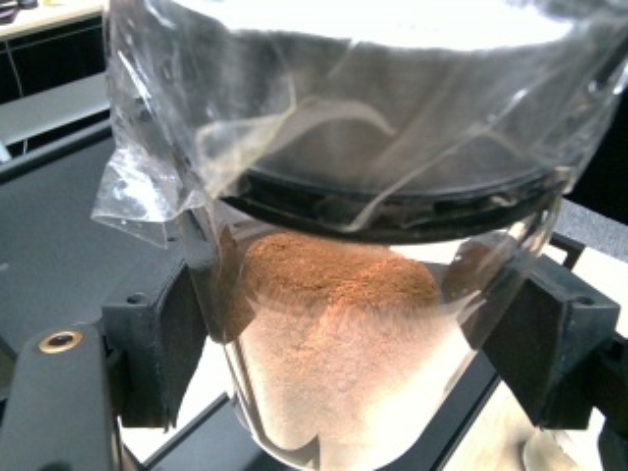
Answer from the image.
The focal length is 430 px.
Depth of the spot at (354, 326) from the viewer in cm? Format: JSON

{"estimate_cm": 6.7}

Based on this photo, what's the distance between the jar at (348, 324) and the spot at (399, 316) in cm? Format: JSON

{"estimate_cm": 0.8}

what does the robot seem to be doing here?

It seems to be gripping a container of powder, maybe to pick it up or move it.

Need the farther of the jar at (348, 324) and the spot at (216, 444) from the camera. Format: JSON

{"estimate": "spot at (216, 444)"}

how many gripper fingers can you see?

Two gripper fingers are visible.

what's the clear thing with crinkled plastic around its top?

It's a clear jar or container with a dark lid.

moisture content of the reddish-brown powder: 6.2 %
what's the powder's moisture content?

6.2 %

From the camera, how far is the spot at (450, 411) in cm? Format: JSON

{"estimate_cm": 43.0}

